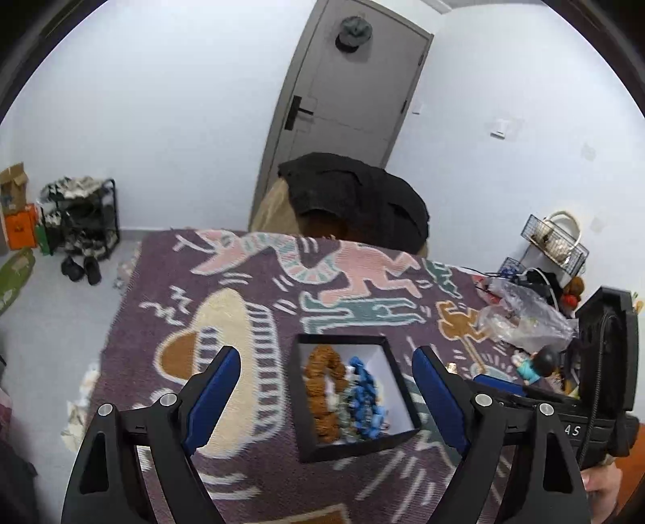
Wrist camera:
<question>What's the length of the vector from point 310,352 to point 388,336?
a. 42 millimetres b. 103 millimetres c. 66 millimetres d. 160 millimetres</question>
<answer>d</answer>
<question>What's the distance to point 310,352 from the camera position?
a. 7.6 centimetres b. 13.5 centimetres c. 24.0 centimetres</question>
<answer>c</answer>
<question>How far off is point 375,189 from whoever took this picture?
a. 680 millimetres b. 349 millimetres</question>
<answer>a</answer>
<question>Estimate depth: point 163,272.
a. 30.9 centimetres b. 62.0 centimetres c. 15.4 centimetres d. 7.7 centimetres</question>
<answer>a</answer>
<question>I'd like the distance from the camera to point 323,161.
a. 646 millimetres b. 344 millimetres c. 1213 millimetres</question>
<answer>a</answer>
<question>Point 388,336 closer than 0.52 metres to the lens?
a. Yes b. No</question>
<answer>a</answer>
